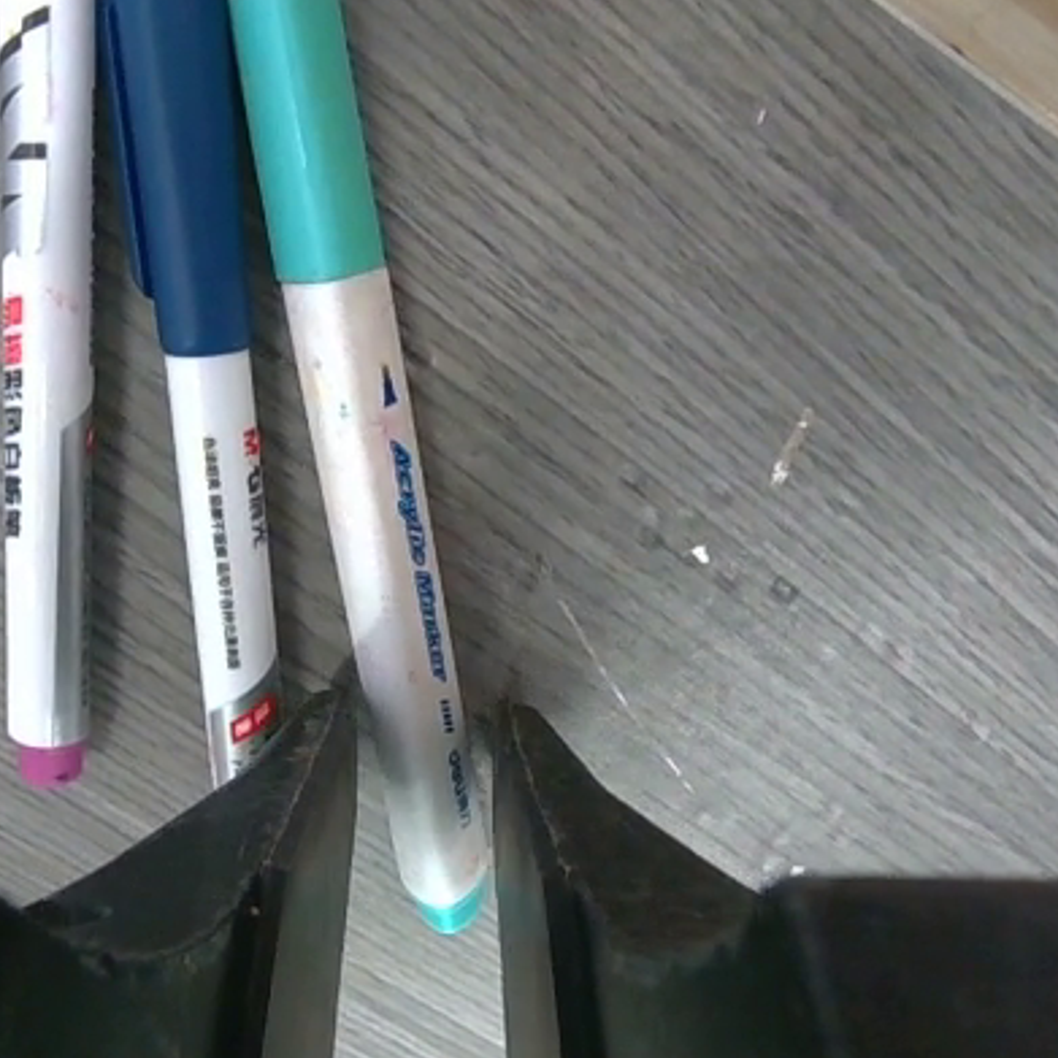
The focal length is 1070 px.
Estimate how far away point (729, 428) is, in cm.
13.5
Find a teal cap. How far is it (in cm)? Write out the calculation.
Location: (290, 47)
Opposite edges: (253, 140), (357, 121)
Size in pixels = sqrt((357 - 253)**2 + (140 - 121)**2) = 106 px
Physical size ~ 1.2 cm
Distance = focal length * physical size / size in pixels = 1070 * 1.2 / 106 = 12.1 cm
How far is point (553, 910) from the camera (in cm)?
7.8
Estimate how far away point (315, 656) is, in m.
0.15
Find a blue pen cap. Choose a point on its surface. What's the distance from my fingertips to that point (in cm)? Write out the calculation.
Where the fingertips would meet: pixel (418, 720), depth ~ 14.9 cm
Blue pen cap: pixel (166, 6), depth ~ 11.0 cm
Forward = object depth - fingertip depth = 11.0 - 14.9 = -3.9 cm
Right of the fingertips ~ -2.6 cm
Down from the fingertips ~ -7.9 cm
Distance = sqrt(forward**2 + right**2 + down**2) = sqrt((-3.9)**2 + (-2.6)**2 + (-7.9)**2) = 9.2 cm
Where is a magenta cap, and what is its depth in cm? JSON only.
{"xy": [44, 769], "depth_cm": 14.4}
